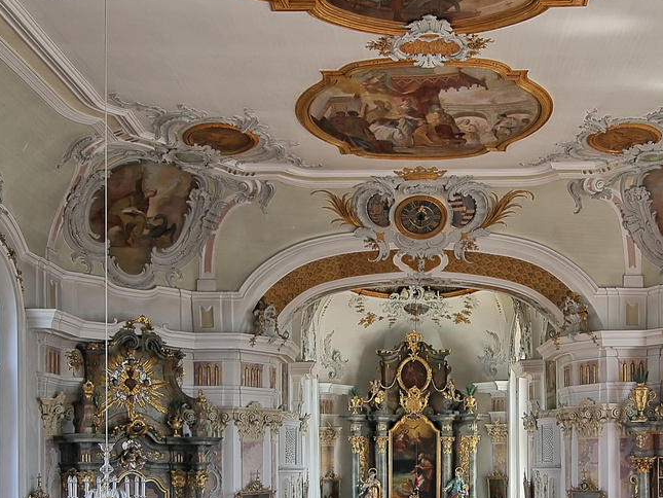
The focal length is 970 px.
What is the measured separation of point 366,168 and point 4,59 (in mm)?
6376

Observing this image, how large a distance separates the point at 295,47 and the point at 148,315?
7.21m

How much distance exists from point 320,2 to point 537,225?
8.25m

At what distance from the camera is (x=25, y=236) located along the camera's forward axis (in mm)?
14792

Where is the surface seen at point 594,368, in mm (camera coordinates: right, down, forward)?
(4917, 2231, 17584)

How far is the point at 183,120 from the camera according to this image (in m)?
14.4

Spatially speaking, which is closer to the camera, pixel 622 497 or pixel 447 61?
pixel 447 61

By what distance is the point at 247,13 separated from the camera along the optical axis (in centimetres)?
1098

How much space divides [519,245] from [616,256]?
1.78 m

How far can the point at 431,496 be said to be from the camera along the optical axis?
28389 mm

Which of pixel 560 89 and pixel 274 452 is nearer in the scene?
pixel 560 89

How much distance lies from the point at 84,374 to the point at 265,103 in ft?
18.5

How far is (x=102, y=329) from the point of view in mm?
16379

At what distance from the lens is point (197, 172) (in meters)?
16.6

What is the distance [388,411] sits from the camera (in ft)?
94.6

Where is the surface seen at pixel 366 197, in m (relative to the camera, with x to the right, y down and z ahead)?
(0.66, -0.90, 17.54)

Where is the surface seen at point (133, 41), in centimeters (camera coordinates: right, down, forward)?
(-226, -236, 1183)

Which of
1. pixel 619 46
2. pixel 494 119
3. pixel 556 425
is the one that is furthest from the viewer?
pixel 556 425

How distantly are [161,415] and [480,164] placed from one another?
22.7 feet

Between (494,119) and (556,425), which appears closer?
(494,119)

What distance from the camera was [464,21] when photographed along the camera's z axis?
10984 mm

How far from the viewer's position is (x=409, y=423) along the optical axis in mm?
28683

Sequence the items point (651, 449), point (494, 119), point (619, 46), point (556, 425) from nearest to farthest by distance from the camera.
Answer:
point (619, 46)
point (494, 119)
point (651, 449)
point (556, 425)
